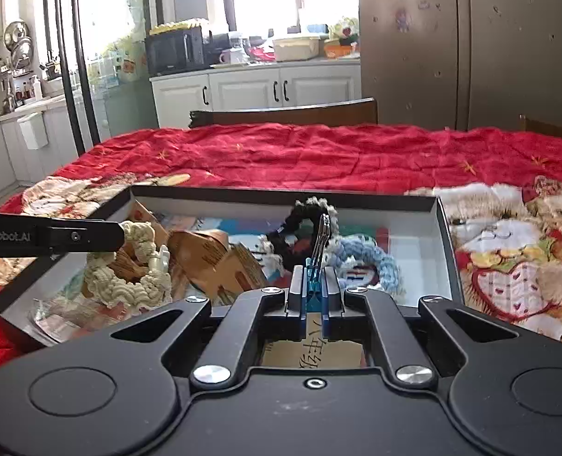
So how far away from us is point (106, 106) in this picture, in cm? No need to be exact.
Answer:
184 centimeters
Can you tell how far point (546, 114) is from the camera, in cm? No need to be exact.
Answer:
104 centimeters
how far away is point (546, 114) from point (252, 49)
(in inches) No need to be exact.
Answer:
65 inches
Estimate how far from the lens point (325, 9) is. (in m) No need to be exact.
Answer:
1.80 meters
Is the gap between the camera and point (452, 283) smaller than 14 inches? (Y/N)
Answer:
Y
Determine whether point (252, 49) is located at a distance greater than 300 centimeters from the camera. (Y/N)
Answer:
N
